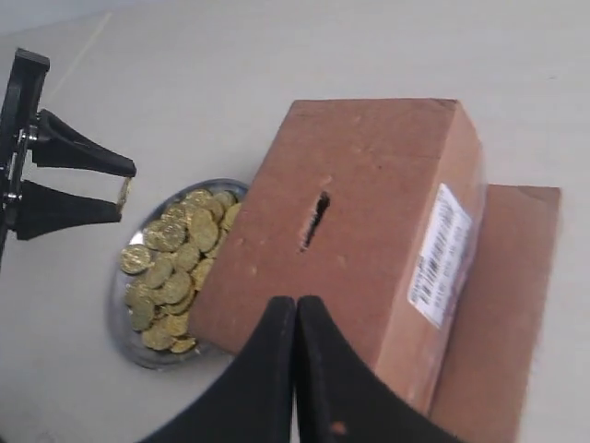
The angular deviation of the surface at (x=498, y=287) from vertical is 89 degrees.
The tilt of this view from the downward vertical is 41 degrees.
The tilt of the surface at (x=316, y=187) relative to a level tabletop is 0 degrees.
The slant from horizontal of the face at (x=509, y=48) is 0 degrees.
